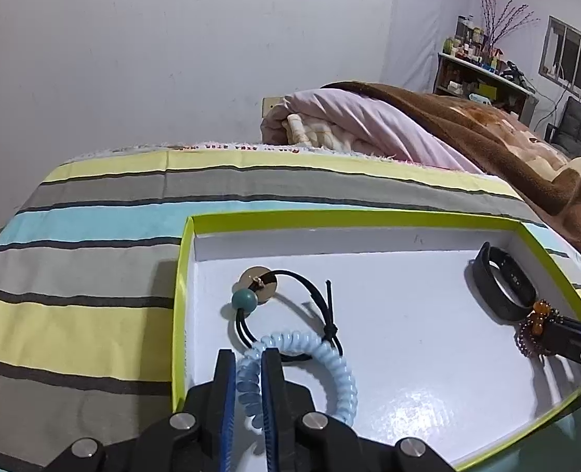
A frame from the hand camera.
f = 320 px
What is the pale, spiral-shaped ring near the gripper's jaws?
A coiled hair tie.
In this picture, how far from the camera is the teal bead near [251, 301]?
about 157 millimetres
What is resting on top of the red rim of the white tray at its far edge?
Nothing; the rim is yellow-green.
In this picture, how far from the camera is the surface at [199, 128]?
about 1173 millimetres
From the camera's point of view, is the surface at [463, 354] more than 280 millimetres away? Answer yes or no.
no
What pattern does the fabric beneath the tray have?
Multicoloured stripes.
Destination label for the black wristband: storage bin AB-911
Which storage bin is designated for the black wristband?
AB-911
